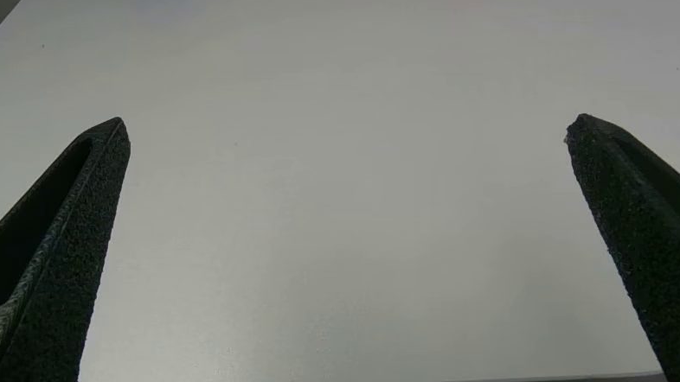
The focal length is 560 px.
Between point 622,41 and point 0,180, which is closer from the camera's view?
point 0,180

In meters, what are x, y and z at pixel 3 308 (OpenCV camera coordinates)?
(-0.045, 0.016, 0.073)

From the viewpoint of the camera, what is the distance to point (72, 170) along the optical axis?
0.099 m

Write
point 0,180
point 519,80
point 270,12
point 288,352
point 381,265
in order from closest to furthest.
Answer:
point 288,352
point 381,265
point 0,180
point 519,80
point 270,12

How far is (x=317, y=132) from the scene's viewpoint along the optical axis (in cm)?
32.8

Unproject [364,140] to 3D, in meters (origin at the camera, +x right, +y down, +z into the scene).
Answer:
(0.014, -0.029, 0.320)

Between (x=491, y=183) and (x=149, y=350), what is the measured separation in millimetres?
183

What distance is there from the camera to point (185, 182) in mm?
305

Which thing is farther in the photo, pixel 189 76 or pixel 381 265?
pixel 189 76

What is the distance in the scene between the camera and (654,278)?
9.5cm

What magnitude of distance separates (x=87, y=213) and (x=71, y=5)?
0.448 meters

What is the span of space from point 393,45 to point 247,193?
16.1cm

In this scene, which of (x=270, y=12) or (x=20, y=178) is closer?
(x=20, y=178)

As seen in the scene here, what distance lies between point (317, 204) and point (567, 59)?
0.654ft

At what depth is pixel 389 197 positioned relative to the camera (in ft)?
0.950

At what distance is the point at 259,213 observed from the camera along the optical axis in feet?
0.941

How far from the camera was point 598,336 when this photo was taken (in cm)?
23.2

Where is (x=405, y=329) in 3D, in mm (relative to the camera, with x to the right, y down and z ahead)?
(27, 57, 239)

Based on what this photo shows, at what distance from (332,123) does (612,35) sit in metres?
0.205

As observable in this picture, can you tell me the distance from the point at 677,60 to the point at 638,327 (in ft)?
0.674

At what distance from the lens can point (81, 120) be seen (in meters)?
0.349

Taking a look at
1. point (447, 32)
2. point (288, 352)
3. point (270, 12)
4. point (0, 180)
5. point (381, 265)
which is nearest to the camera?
point (288, 352)

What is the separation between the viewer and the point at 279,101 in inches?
13.77
